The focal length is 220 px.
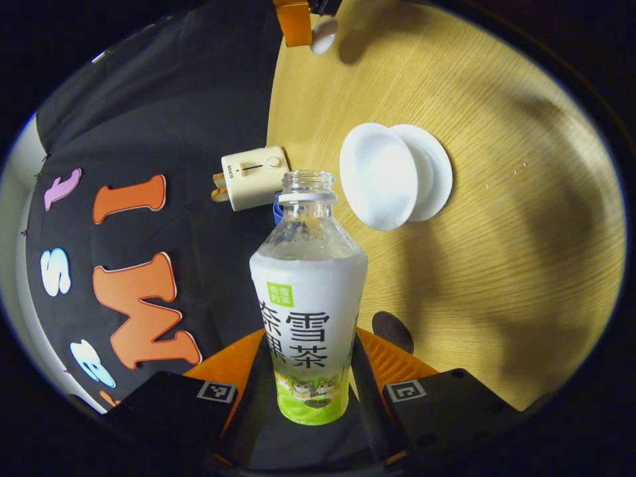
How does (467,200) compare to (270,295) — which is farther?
(467,200)

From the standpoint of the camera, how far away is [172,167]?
0.616 m

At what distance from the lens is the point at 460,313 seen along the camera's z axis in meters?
0.184

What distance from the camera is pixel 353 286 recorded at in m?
0.093

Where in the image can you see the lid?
(323,34)

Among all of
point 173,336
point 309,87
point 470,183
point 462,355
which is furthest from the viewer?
point 173,336

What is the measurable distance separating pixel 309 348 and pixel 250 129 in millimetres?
899

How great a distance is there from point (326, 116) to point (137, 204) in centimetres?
70.4

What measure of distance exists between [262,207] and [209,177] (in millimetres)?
238

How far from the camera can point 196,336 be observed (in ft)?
1.536

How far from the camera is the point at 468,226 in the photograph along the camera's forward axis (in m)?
0.164

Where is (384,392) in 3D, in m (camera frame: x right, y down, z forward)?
(0.029, 0.072, 0.063)

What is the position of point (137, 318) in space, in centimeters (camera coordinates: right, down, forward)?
(-53.6, 27.1, 41.6)

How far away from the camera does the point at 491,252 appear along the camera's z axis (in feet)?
0.483

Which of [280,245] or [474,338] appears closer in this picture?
[280,245]

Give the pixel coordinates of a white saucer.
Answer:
(434, 169)

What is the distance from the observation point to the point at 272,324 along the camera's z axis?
3.78 inches

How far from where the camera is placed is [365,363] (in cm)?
9.3

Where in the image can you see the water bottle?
(308, 311)

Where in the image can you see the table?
[513,252]
